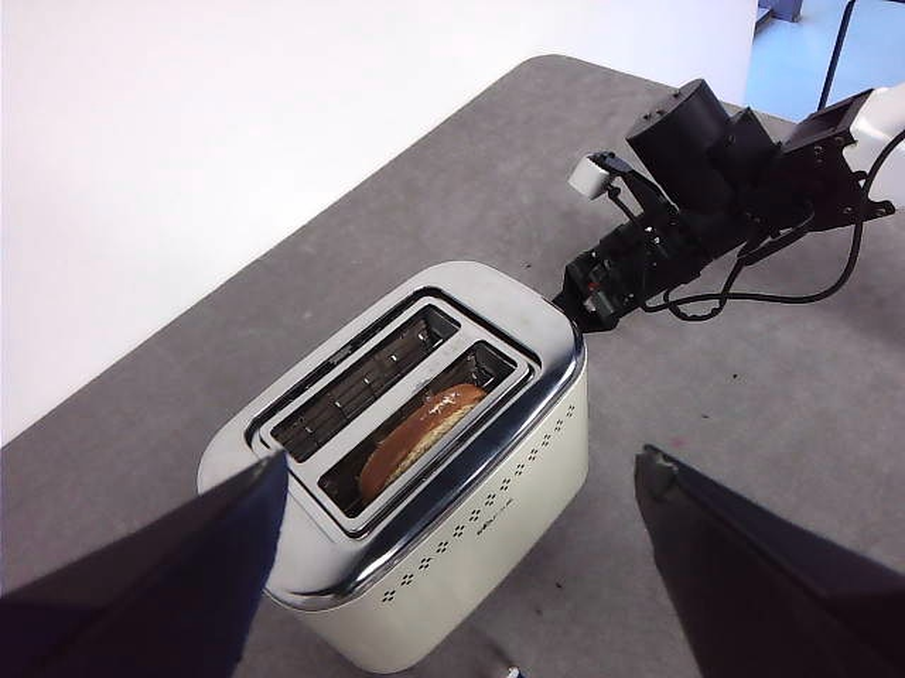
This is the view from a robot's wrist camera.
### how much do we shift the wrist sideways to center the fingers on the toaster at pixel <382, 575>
left: 4.4 centimeters

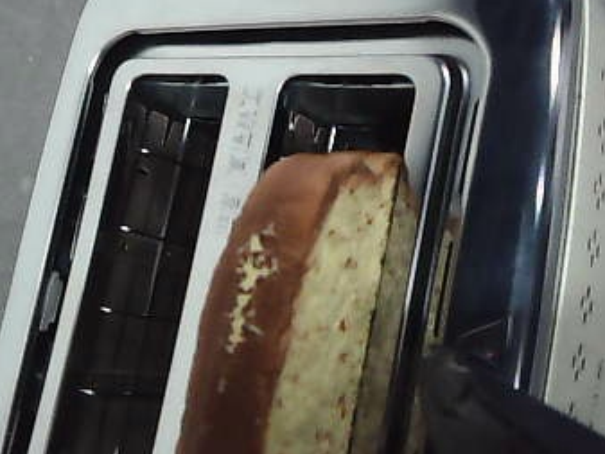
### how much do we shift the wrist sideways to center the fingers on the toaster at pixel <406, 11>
right: 5.0 centimeters

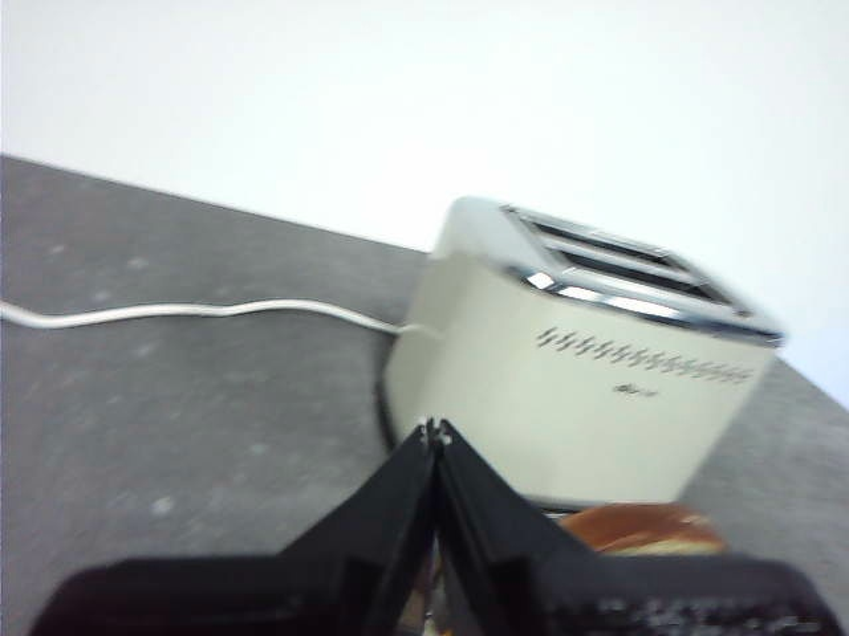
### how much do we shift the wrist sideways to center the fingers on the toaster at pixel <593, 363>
right: 9.8 centimeters

